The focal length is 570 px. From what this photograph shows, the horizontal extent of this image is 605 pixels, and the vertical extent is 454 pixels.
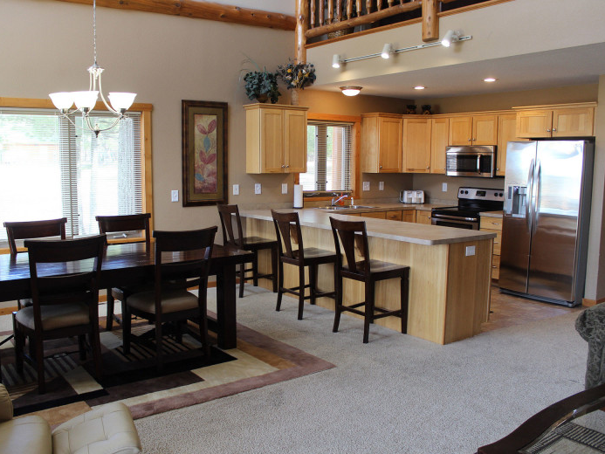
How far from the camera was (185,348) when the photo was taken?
4321 mm

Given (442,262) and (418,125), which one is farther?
(418,125)

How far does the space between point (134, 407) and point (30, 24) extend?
375cm

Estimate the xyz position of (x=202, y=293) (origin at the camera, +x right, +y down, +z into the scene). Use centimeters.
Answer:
(-71, 47, 398)

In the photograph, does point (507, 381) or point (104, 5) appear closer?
point (507, 381)

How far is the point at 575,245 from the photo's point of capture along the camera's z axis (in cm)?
575

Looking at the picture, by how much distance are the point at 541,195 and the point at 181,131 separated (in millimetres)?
3850

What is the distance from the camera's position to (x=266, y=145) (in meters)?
6.41

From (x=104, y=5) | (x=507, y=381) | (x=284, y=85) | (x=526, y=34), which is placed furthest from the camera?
(x=284, y=85)

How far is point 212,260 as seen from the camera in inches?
159

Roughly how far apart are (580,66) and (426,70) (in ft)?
4.44

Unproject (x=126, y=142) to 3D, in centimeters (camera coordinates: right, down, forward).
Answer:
(-182, -87, 580)

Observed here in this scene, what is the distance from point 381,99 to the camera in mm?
7938

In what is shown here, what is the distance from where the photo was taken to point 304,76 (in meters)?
6.43

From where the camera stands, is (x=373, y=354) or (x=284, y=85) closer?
(x=373, y=354)

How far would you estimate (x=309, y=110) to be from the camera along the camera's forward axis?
707 centimetres

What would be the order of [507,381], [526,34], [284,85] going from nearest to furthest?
[507,381]
[526,34]
[284,85]

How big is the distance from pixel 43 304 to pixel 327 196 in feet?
15.3

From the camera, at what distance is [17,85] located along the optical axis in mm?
5096

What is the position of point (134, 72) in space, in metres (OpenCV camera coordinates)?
(-1.71, -1.57, 5.72)

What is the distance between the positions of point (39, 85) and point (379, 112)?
4.45 m

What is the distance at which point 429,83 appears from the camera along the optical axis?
20.9 feet

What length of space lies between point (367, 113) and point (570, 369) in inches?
176
